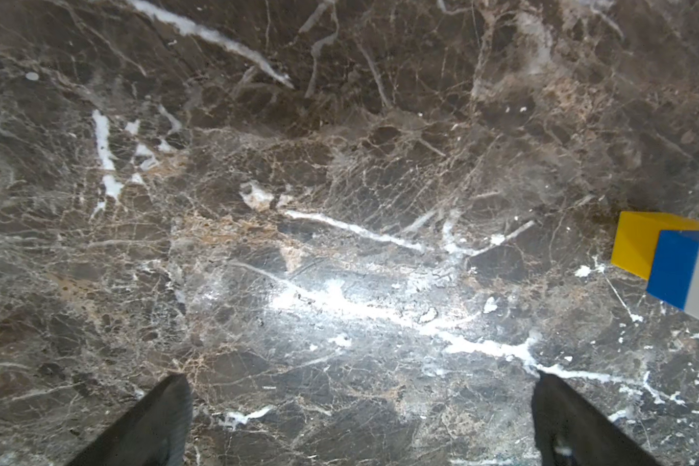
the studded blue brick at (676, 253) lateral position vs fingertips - 15.2 centimetres right.
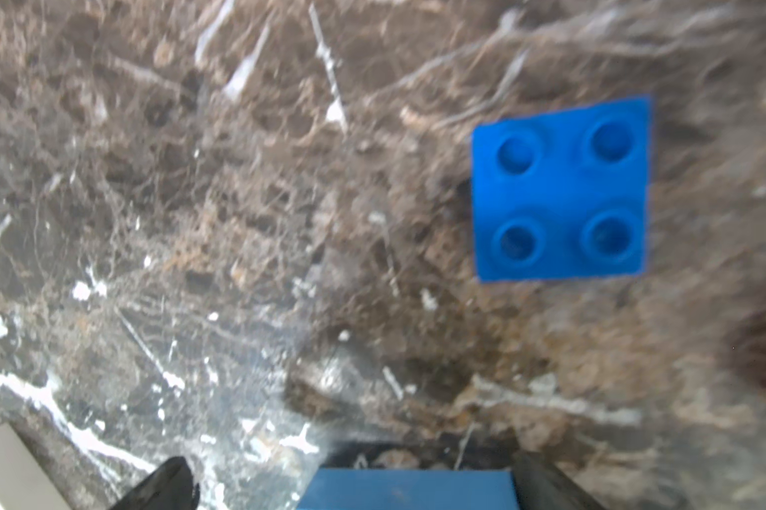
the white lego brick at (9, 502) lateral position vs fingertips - 16.3 centimetres left.
